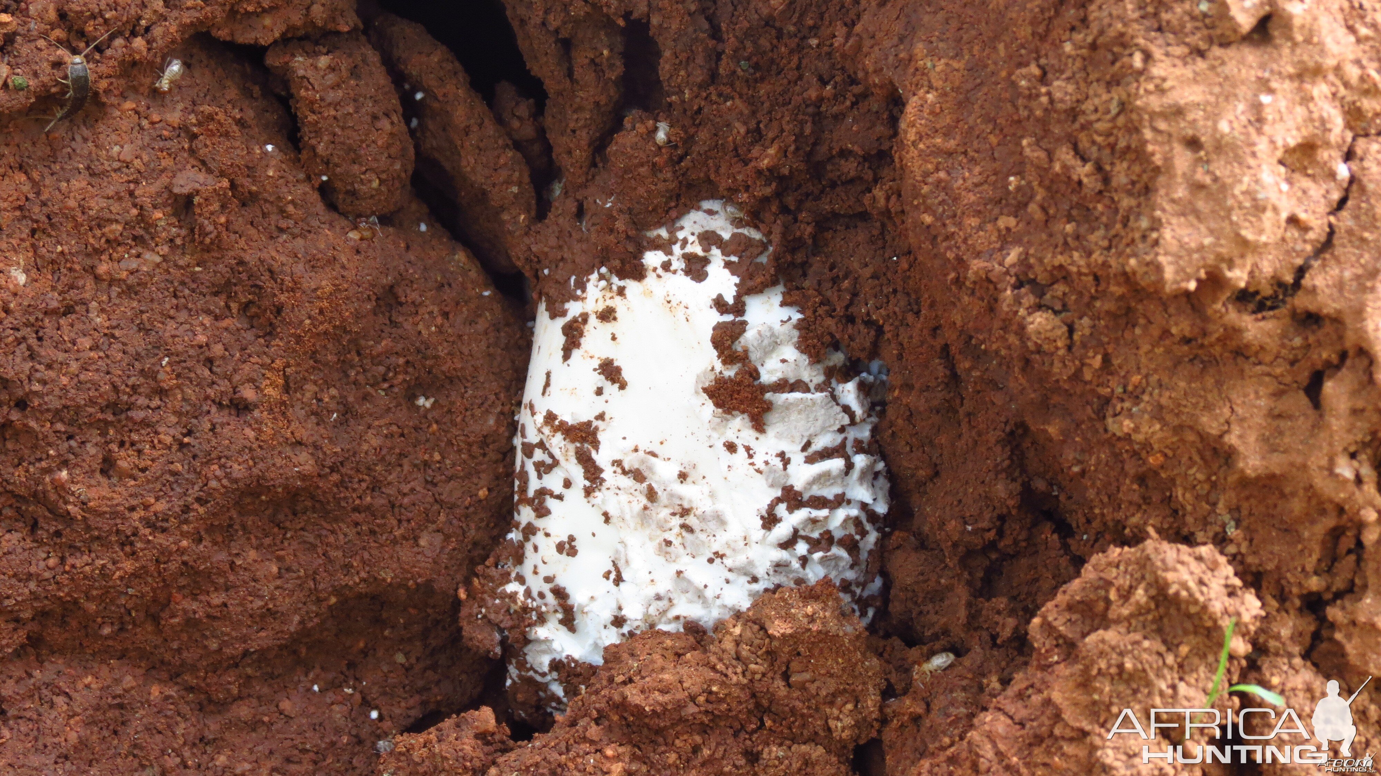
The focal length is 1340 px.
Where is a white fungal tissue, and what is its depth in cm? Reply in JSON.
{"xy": [684, 453], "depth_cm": 16.9}
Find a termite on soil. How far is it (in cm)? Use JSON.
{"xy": [75, 80], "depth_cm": 14.8}
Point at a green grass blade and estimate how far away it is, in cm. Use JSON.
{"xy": [1221, 663], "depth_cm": 12.4}
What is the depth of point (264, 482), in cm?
16.7
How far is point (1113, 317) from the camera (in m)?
0.134
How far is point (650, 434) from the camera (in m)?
0.171
